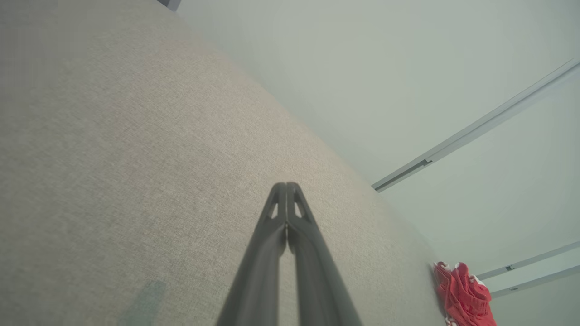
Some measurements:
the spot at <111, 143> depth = 17.8 centimeters
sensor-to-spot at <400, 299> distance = 34.8 centimeters
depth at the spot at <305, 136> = 45.6 centimeters
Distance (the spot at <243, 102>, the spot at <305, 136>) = 15.0 centimeters
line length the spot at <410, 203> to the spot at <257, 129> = 95.1 centimeters
